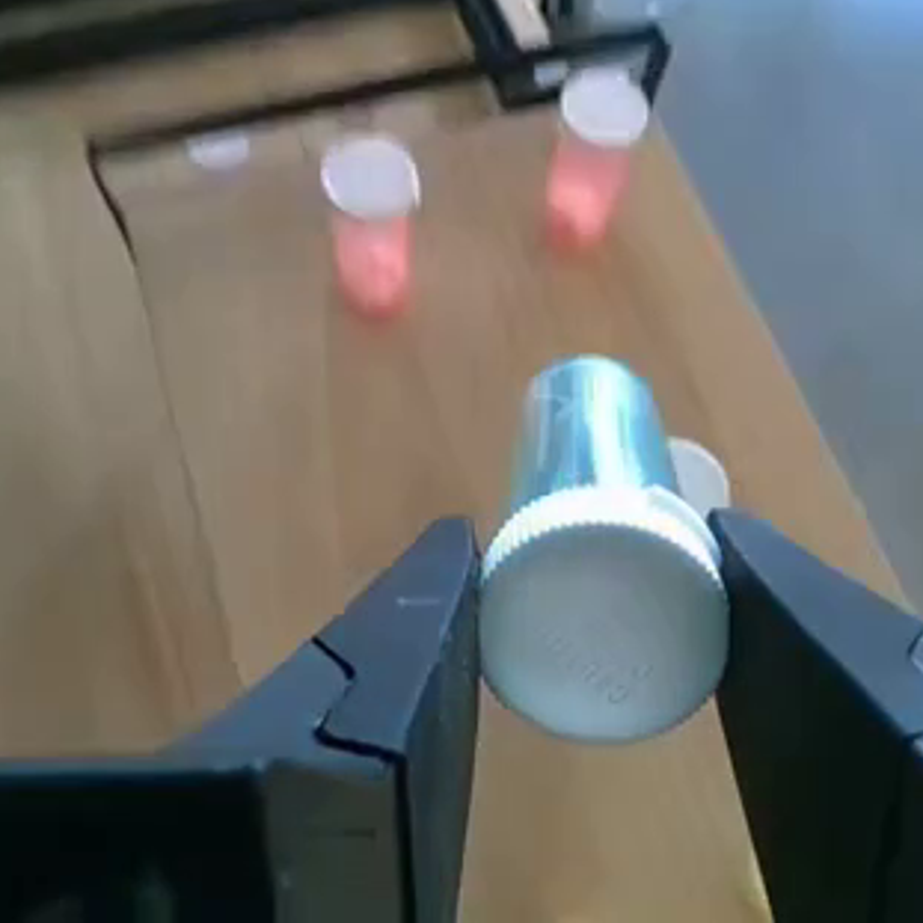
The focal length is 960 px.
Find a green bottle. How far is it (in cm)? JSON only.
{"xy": [595, 568], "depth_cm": 9.4}
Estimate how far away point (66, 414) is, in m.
0.449
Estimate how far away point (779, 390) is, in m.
0.326
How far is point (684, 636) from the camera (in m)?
0.094
